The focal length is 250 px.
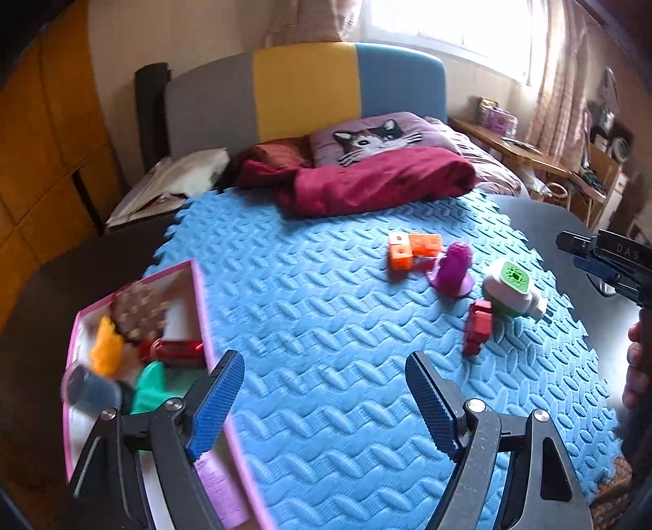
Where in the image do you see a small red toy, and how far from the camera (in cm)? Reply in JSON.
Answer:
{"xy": [478, 332], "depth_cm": 17.3}

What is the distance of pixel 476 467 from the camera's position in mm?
42

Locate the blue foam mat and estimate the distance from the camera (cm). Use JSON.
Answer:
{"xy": [326, 310], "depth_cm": 23.0}

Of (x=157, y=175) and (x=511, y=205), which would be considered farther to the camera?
(x=157, y=175)

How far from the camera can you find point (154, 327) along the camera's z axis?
0.189 m

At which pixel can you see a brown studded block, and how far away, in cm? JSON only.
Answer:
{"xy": [139, 314], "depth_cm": 18.1}

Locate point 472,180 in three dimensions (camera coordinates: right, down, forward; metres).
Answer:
(0.237, -0.166, 0.324)

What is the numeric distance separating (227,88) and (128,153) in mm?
755

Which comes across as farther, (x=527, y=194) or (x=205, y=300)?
(x=527, y=194)

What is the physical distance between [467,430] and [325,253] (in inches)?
9.42

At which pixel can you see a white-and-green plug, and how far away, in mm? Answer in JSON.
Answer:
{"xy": [512, 292], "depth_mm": 186}

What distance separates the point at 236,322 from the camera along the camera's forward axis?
22.3 centimetres

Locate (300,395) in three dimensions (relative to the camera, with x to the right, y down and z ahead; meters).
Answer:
(-0.018, 0.085, 0.178)

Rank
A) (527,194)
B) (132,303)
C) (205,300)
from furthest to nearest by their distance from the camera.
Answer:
1. (527,194)
2. (205,300)
3. (132,303)

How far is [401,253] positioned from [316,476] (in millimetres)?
217

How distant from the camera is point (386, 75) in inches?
26.00

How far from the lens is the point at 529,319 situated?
20.9 cm

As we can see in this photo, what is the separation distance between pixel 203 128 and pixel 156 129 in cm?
25.9

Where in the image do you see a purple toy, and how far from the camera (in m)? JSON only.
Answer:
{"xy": [453, 271], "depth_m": 0.228}

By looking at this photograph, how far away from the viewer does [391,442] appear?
0.491 feet

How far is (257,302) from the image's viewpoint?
0.782 feet

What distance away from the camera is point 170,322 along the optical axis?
0.721 ft

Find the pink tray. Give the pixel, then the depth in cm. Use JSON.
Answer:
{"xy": [212, 485], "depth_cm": 11.4}
